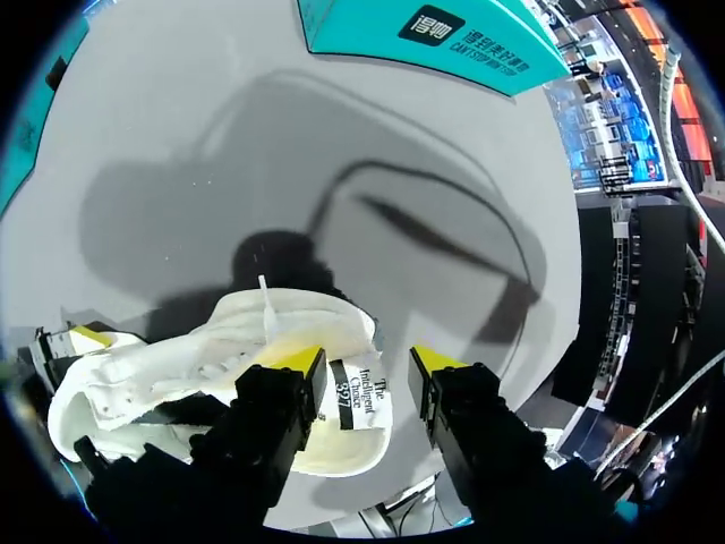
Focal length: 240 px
Q1. Could you estimate how far pixel (538, 350) is from the camera (cm)?
A1. ~36.4 cm.

Q2. What's the camera's distance to pixel (500, 117) (cm)?
A2. ~28.7 cm.

Q3. Distance of pixel (364, 278) relative to pixel (355, 219) (cm)?
A3. ~5.1 cm.

Q4. Not the pixel distance, the real one: how far is pixel (218, 186) from pixel (538, 350) (cm)?
A4. ~55.5 cm.

Q5. Of the two, pixel (218, 186) and pixel (364, 278), which one is farther back?
A5. Pixel (364, 278).

Q6. If I drew a straight line from pixel (446, 185) to pixel (500, 117), how long would it be (cm)?
A6. ~19.5 cm.

Q7. For pixel (355, 219) and pixel (479, 105), which is farther from the camera?
A7. Pixel (479, 105).

Q8. From the camera, how far is pixel (446, 185) (cm)?
A8. ~24.2 cm.

